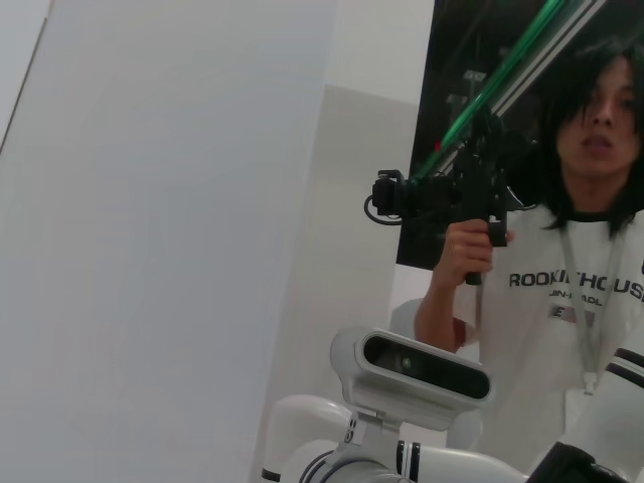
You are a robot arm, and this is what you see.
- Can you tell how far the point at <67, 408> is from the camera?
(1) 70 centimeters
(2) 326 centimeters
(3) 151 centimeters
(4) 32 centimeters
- (1) 70 centimeters
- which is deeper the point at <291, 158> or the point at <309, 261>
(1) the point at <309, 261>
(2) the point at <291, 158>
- (1) the point at <309, 261>
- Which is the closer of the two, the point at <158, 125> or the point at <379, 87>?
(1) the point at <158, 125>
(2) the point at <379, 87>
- (1) the point at <158, 125>
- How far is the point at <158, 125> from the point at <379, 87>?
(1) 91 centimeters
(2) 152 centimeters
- (2) 152 centimeters
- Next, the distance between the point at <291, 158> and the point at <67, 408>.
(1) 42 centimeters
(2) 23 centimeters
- (1) 42 centimeters
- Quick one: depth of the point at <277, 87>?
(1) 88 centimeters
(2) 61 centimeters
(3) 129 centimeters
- (1) 88 centimeters
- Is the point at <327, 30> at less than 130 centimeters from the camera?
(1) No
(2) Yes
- (2) Yes
